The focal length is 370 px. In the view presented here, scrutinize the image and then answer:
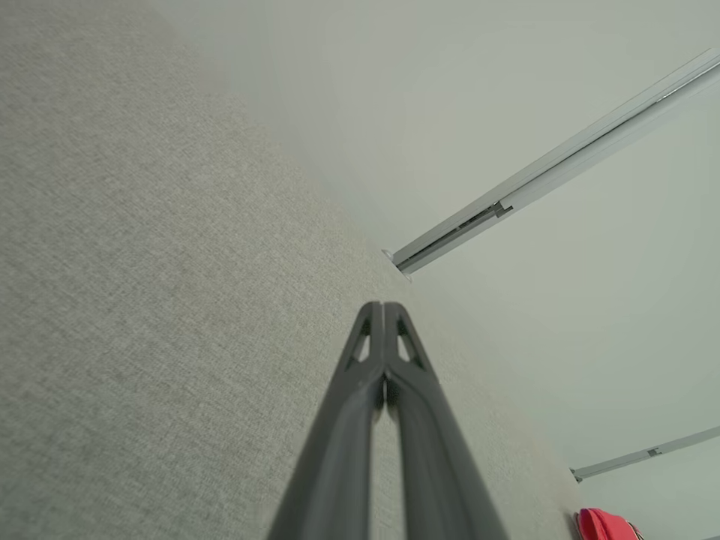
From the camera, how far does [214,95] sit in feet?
1.112

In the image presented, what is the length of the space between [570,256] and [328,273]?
0.679 m

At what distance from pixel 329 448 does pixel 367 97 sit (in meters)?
0.712

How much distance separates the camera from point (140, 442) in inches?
5.61

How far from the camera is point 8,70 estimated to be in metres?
0.189

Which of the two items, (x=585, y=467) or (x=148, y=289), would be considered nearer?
(x=148, y=289)

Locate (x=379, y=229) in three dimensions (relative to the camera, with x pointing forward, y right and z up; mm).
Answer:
(815, 42, 89)

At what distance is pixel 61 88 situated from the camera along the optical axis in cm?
20.8

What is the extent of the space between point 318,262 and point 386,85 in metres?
0.491

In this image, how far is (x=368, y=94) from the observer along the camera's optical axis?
2.226 feet

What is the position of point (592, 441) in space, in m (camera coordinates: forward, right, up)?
(1.080, 0.742, -0.550)

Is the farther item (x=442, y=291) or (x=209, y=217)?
(x=442, y=291)

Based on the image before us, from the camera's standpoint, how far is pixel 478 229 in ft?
2.563

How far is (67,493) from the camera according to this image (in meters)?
0.120

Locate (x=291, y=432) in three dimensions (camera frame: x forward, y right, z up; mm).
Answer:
(195, -37, -87)

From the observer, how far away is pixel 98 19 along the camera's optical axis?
273 millimetres

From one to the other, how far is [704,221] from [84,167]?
3.260 feet

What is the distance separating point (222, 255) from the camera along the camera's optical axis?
0.228 metres

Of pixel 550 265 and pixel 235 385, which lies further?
pixel 550 265

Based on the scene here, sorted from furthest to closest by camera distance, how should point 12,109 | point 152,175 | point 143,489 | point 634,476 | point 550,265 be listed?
1. point 634,476
2. point 550,265
3. point 152,175
4. point 12,109
5. point 143,489

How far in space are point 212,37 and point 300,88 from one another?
0.171 metres

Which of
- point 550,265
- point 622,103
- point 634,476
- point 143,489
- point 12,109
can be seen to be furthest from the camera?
point 634,476

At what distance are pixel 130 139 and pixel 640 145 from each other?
80.0cm
